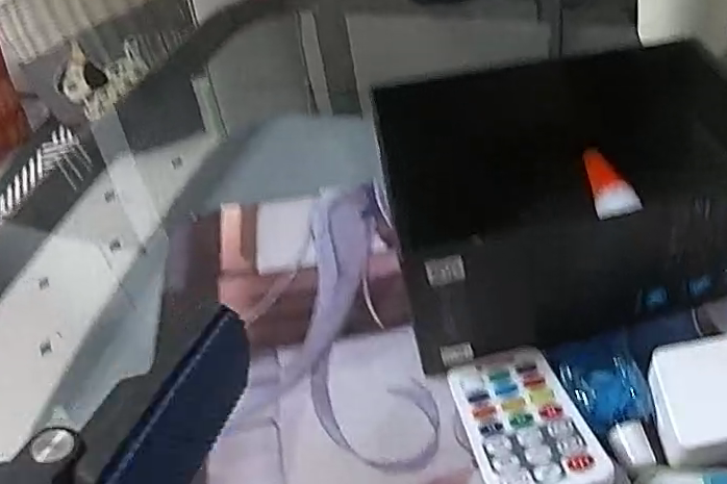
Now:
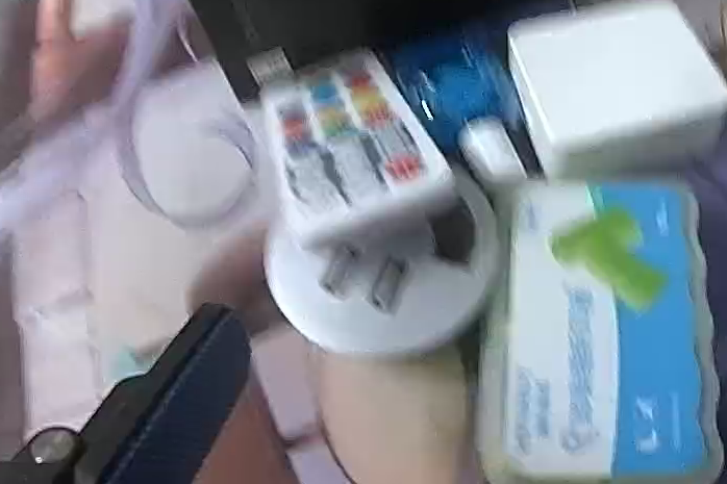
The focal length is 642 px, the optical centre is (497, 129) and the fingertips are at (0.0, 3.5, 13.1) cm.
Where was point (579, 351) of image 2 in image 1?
out of view
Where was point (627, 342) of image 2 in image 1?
out of view
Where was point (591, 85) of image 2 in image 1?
[711, 403]
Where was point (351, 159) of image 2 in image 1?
[537, 451]
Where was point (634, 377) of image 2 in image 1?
out of view
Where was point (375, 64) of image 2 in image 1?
[544, 365]
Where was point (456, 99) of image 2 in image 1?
[606, 399]
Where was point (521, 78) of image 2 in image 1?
[658, 391]
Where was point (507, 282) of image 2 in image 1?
out of view
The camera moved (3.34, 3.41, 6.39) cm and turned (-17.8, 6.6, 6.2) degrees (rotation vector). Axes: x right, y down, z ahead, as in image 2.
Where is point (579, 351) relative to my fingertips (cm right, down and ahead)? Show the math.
Match in image 1: out of view, so can't triangulate
Estimated depth ~ 13.7 cm
Right of the camera ~ 1.8 cm
Down from the camera ~ 5.0 cm
From the fingertips = (right, down, depth) - fingertips = (1.8, 5.0, 13.7) - (0.0, 3.5, 13.1) = (1.8, 1.5, 0.6) cm
Between the fingers? maybe
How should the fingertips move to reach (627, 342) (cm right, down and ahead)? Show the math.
Match in image 1: out of view, so can't triangulate
Estimated depth ~ 13.8 cm
Right of the camera ~ 3.0 cm
Down from the camera ~ 4.8 cm
From the fingertips = (right, down, depth) - fingertips = (3.0, 4.8, 13.8) - (0.0, 3.5, 13.1) = (3.0, 1.3, 0.7) cm
Between the fingers? maybe
